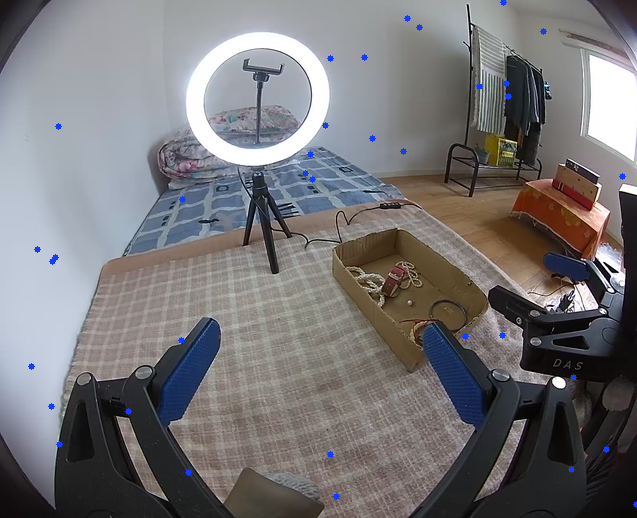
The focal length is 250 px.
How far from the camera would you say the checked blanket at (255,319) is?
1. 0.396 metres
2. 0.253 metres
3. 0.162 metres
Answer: 1. 0.396 metres
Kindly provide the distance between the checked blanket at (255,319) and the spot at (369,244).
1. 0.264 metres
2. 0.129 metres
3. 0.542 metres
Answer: 1. 0.264 metres
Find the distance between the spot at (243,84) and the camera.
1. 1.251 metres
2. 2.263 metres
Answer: 1. 1.251 metres
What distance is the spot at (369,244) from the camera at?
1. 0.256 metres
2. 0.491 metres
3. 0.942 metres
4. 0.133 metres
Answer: 2. 0.491 metres
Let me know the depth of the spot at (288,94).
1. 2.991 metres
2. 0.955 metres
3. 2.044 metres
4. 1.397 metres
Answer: 4. 1.397 metres
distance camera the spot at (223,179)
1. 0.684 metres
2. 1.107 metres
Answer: 2. 1.107 metres
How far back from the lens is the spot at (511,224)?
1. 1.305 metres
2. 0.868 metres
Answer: 1. 1.305 metres
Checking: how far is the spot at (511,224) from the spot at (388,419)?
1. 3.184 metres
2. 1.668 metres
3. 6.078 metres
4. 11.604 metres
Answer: 2. 1.668 metres
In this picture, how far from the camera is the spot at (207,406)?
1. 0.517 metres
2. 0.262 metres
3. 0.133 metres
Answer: 2. 0.262 metres
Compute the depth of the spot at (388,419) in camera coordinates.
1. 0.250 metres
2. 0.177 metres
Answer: 1. 0.250 metres
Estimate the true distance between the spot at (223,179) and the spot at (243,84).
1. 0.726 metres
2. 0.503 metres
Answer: 1. 0.726 metres
